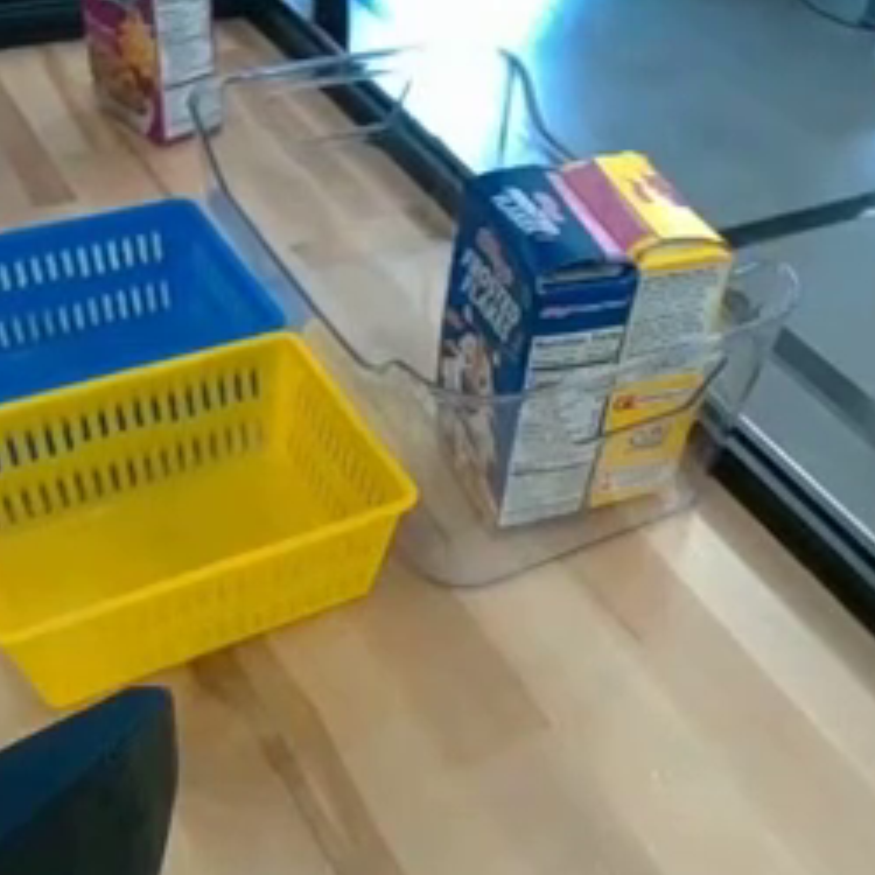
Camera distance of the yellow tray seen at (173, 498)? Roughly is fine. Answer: about 0.47 metres
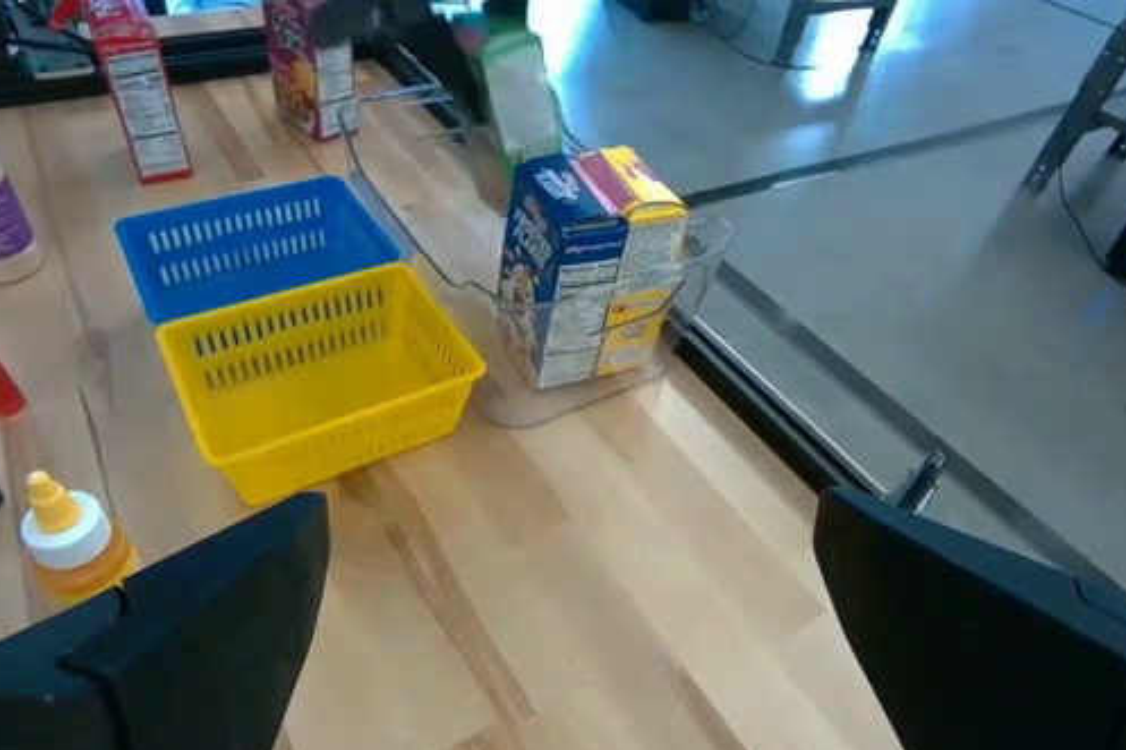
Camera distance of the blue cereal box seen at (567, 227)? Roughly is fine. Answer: about 0.39 metres
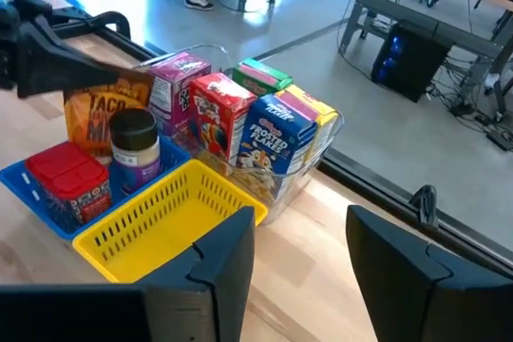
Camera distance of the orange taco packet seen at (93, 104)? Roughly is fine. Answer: about 0.30 metres
